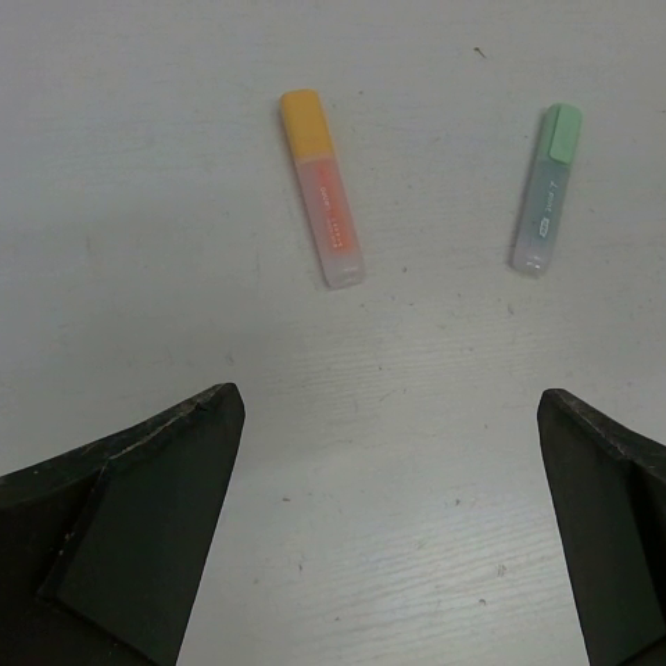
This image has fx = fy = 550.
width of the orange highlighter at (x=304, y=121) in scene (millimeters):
23
